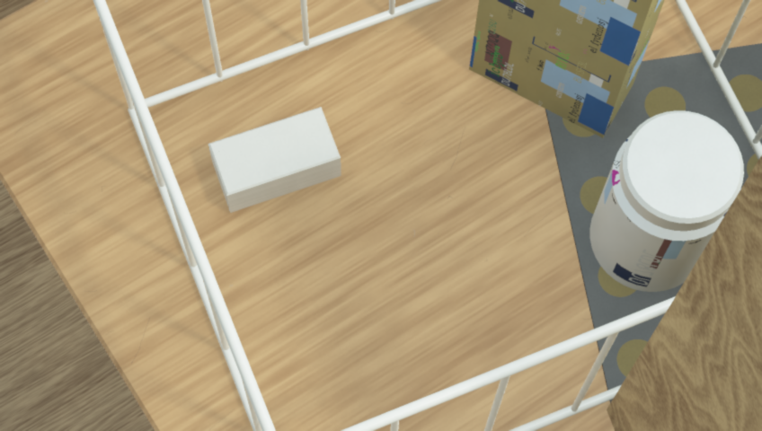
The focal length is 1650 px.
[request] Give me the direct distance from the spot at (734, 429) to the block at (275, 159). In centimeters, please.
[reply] 32
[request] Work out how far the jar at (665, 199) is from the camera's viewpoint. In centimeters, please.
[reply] 79
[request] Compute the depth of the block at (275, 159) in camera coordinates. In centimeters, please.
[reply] 88
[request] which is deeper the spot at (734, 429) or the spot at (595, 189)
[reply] spot at (595, 189)
